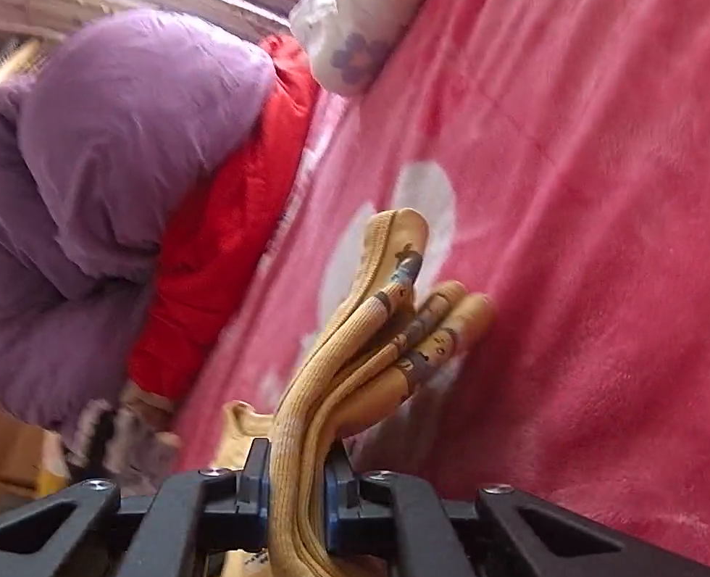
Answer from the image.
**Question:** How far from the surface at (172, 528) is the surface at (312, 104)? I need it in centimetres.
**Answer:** Around 81.5 centimetres.

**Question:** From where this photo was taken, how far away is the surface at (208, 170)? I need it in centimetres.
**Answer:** Around 71.9 centimetres.

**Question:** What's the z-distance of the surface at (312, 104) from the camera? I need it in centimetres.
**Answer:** Around 81.7 centimetres.

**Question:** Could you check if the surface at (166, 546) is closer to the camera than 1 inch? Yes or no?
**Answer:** No.

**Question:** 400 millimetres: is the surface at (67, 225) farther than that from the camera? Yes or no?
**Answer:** Yes.

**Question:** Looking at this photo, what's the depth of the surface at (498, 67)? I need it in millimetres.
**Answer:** Around 260 millimetres.

